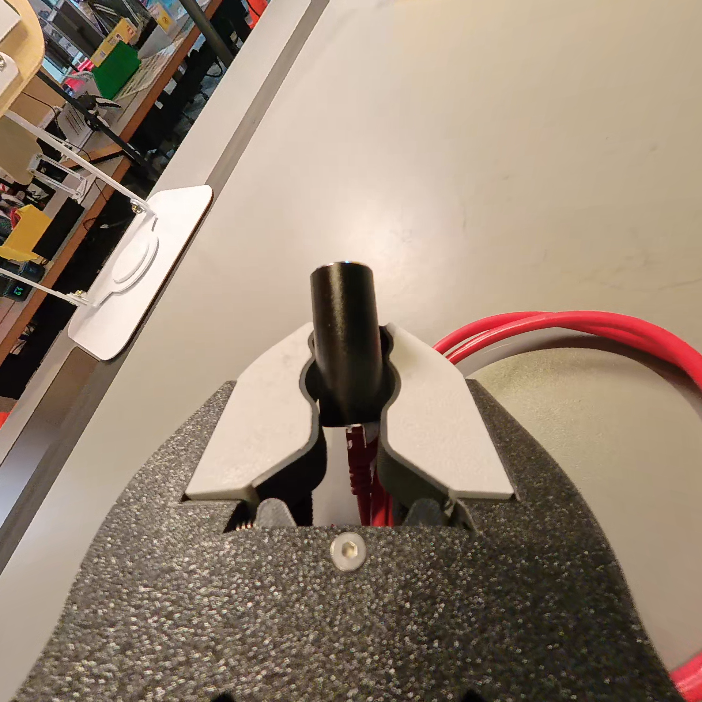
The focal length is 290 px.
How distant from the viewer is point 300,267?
0.227 m

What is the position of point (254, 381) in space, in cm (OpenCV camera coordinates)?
(-3.0, 1.0, 9.3)

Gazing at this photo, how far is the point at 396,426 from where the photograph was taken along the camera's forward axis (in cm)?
7.8

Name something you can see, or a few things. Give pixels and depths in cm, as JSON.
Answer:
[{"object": "white plate", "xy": [151, 262], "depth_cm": 33.7}]

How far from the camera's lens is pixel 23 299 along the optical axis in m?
1.125

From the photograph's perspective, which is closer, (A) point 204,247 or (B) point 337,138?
(B) point 337,138

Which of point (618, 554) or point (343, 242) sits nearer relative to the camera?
point (618, 554)

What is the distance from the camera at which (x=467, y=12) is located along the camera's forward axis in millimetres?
247

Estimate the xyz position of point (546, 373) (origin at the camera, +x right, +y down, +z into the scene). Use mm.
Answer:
(85, 10, 129)

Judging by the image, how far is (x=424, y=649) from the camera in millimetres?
40

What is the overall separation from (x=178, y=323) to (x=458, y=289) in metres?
0.246

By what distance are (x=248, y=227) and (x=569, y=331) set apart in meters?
0.270

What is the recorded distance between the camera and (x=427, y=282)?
0.171 meters

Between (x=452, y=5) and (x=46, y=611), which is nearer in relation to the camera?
(x=46, y=611)

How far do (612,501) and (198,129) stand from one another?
60.4 cm

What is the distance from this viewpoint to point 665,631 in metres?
0.090

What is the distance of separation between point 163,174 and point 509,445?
563 mm

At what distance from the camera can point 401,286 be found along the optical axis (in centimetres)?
17.9
